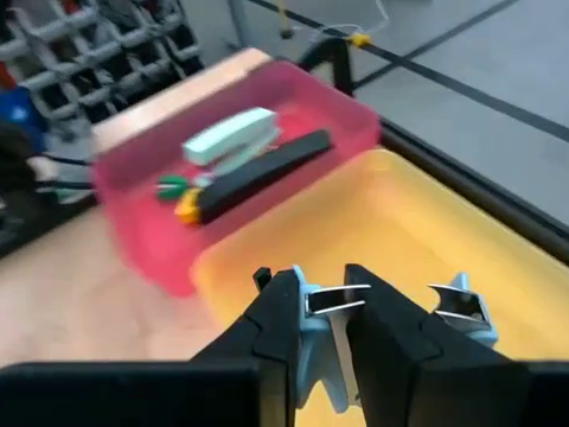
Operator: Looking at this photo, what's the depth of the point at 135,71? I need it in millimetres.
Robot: Approximately 1919 mm.
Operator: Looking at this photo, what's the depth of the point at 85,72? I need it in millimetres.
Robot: Approximately 1839 mm.
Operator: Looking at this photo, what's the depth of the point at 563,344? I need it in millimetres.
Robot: Approximately 245 mm.
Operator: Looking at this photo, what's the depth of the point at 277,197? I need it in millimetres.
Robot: Approximately 306 mm.
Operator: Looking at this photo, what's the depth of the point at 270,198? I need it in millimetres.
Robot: Approximately 307 mm.
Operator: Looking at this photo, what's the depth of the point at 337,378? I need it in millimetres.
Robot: Approximately 94 mm.
